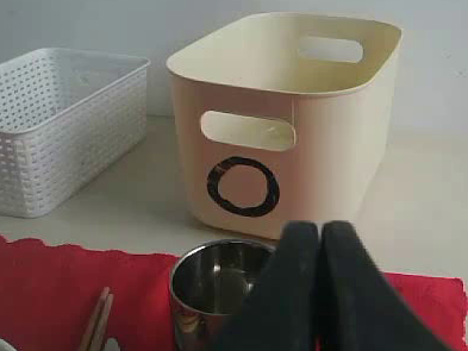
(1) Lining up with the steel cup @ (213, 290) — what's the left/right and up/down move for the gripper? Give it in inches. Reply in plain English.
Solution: Just 2 in left and 6 in down.
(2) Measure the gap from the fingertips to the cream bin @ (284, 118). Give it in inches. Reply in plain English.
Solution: It's 13 in.
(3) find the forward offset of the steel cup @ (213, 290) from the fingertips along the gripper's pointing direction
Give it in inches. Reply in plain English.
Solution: 8 in or so.
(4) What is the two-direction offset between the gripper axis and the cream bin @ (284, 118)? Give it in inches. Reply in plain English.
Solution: Move the gripper 1 in left and 4 in down.
